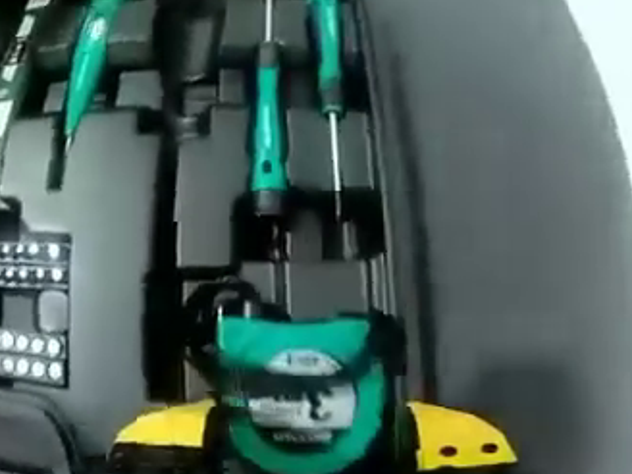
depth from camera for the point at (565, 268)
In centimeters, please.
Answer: About 18.7 cm.
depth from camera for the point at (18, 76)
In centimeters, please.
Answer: About 15.1 cm.
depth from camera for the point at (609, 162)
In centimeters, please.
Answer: About 22.3 cm.
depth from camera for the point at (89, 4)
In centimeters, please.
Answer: About 16.6 cm.
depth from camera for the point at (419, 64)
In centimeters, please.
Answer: About 19.1 cm.
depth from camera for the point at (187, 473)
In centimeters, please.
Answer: About 7.2 cm.
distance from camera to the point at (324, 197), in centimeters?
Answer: About 16.1 cm.
